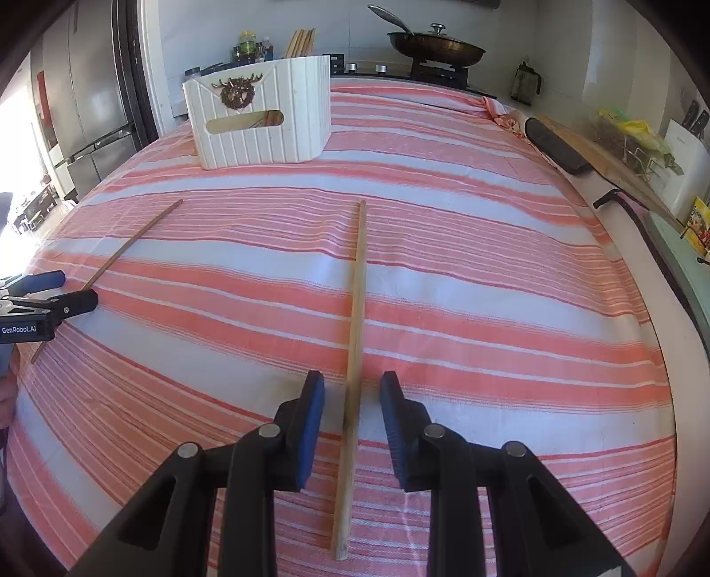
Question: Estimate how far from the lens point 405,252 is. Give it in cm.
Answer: Approximately 17.8 cm.

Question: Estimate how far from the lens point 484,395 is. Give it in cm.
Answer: Approximately 12.0 cm.

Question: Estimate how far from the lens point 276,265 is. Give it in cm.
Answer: Approximately 17.1 cm.

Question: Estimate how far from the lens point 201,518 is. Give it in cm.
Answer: Approximately 4.5 cm.

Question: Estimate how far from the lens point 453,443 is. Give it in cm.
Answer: Approximately 6.8 cm.

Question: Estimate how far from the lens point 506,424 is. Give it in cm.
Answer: Approximately 11.0 cm.

